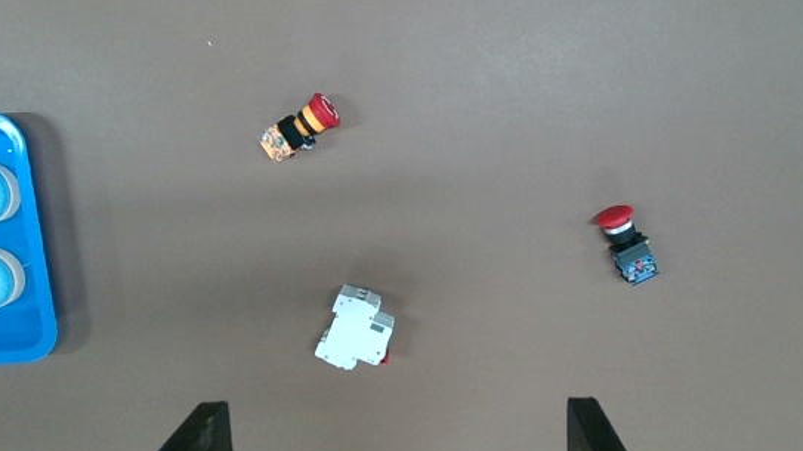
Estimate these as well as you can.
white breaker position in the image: x=358, y=329
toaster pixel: Not in this picture
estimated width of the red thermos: Red thermos not visible
